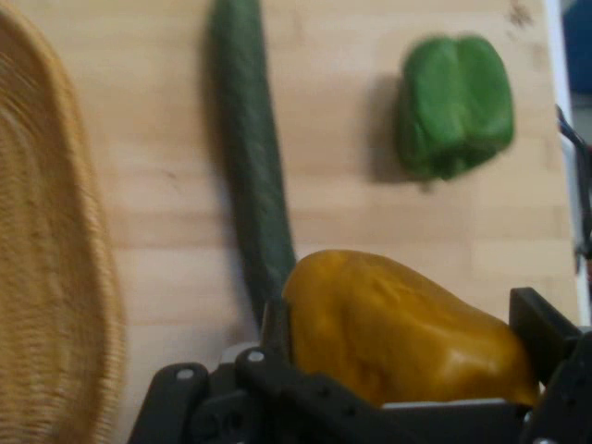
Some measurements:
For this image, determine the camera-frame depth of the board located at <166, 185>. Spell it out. thirty-seven centimetres
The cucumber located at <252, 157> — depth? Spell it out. thirty-five centimetres
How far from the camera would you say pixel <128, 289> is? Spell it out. thirty-six centimetres
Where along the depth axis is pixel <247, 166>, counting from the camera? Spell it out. thirty-five centimetres
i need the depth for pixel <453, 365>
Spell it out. fourteen centimetres
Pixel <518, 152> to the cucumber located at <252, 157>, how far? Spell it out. eighteen centimetres
